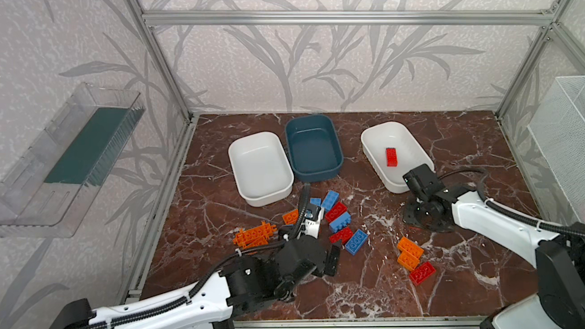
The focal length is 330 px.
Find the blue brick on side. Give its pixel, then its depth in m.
(338, 223), 0.925 m
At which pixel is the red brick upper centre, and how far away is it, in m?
(339, 208), 0.964 m
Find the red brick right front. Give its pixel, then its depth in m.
(418, 275), 0.845 m
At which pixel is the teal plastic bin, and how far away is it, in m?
(316, 147), 1.099 m
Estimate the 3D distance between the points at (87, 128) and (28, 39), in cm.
20.4
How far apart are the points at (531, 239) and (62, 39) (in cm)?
96.7
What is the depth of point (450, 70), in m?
1.14
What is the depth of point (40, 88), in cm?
65.1
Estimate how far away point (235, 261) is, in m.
0.56
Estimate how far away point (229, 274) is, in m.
0.53
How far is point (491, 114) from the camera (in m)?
1.24
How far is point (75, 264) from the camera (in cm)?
74.3
